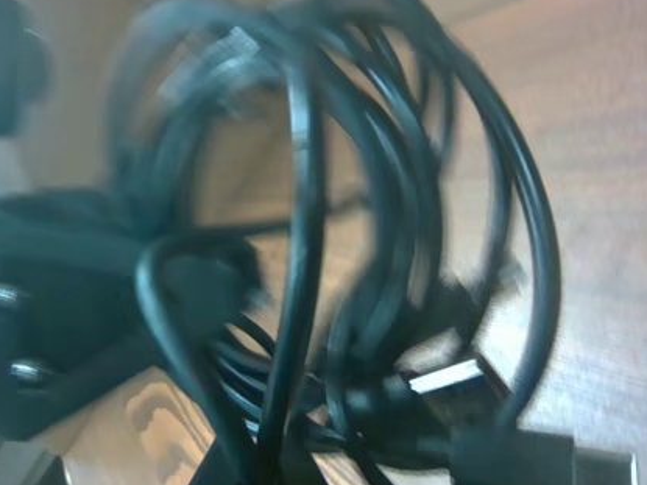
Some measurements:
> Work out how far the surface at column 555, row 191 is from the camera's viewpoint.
15.5in.
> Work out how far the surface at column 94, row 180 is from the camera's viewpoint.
29.7in.
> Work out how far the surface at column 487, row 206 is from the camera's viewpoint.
17.0in.
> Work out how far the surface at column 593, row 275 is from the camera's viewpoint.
13.2in.
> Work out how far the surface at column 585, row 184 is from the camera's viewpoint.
14.9in.
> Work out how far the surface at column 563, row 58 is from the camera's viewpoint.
18.7in.
